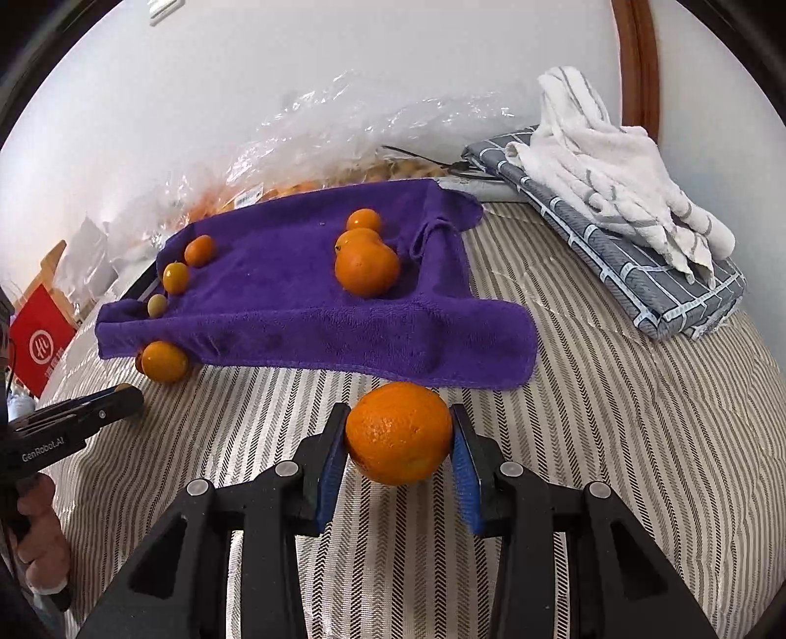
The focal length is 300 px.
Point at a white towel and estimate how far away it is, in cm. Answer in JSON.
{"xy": [609, 171], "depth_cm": 17.2}
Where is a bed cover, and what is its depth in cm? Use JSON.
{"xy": [629, 411], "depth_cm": 12.0}
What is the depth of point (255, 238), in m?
0.309
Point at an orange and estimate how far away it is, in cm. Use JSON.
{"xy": [399, 429], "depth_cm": 9.3}
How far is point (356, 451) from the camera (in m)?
0.095
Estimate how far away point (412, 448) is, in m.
0.092
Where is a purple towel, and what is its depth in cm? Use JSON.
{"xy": [481, 342], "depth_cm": 14.3}
